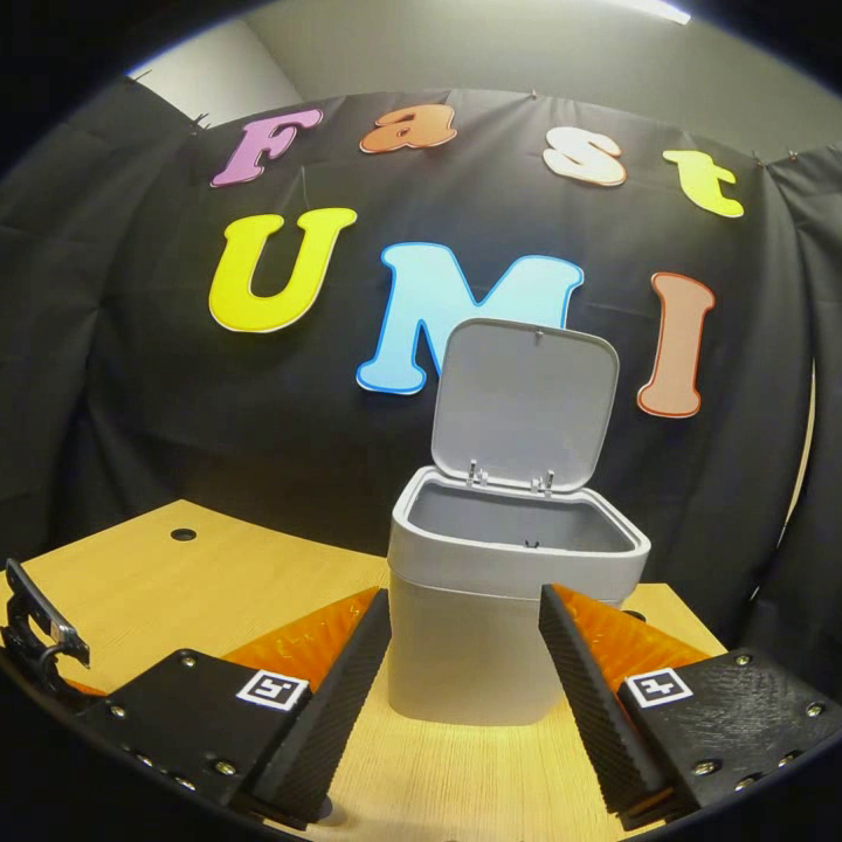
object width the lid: 185 millimetres.
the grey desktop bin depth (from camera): 410 millimetres.
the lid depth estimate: 380 millimetres.
